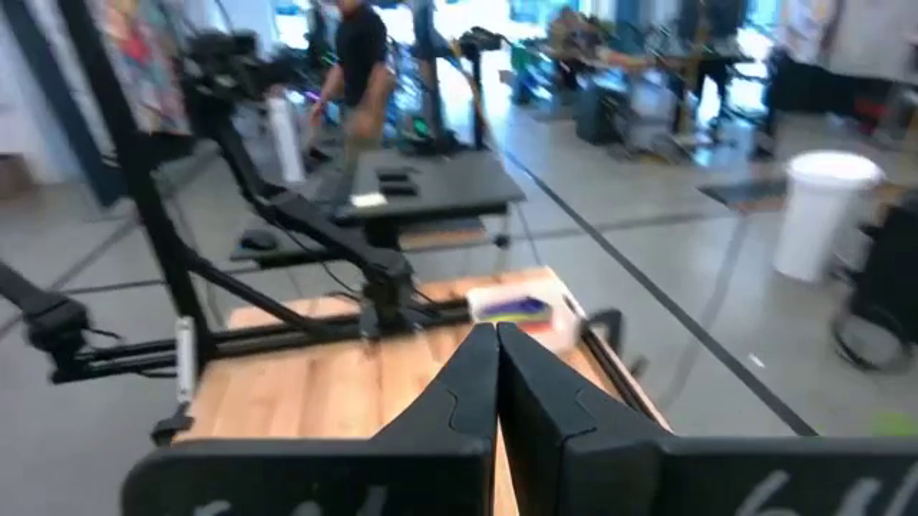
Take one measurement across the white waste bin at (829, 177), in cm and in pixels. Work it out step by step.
Real size ≈ 70.2 cm
Edge pixels: (777, 268), (844, 154)
Apparent size = sqrt((844 - 777)^2 + (268 - 154)^2) = 132 px
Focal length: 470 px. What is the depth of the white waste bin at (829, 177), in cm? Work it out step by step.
Distance = focal length * real size / apparent size = 470 * 70.2 / 132 = 250.0 cm
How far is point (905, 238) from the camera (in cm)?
207.2
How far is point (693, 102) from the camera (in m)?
4.747
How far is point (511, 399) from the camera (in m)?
0.085
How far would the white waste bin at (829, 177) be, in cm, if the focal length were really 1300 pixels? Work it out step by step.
Distance = focal length * real size / apparent size = 1300 * 70.2 / 132 = 691.4 cm
